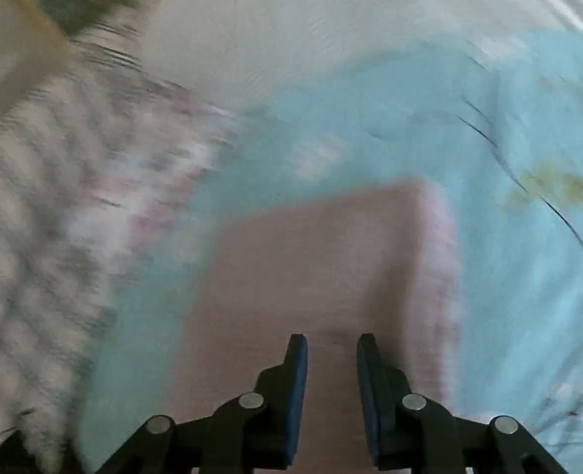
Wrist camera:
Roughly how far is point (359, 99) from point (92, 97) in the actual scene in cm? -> Approximately 56.1 centimetres.
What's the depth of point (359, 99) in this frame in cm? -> Approximately 31.7 centimetres.
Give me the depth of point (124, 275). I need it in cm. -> Approximately 49.8 centimetres.
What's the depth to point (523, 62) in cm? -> Approximately 19.0 centimetres.
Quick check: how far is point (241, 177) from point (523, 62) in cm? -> Approximately 36.5 centimetres.
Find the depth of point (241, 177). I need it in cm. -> Approximately 41.0 centimetres.
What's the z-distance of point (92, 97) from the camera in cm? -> Approximately 50.6 centimetres.
